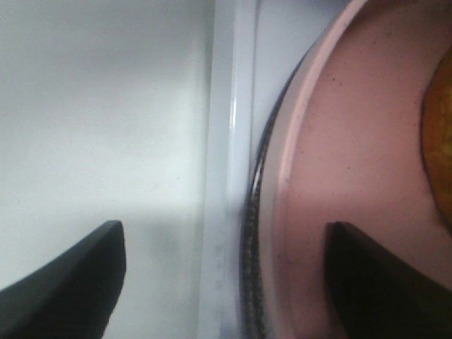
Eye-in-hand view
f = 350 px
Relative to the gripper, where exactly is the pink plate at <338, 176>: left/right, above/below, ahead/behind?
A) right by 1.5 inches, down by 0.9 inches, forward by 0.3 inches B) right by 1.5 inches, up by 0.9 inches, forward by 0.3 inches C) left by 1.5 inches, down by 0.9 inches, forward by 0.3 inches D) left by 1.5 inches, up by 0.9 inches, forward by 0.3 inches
B
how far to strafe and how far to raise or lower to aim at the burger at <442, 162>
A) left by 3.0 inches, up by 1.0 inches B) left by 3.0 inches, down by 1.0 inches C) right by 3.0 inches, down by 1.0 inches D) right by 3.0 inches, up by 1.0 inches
D
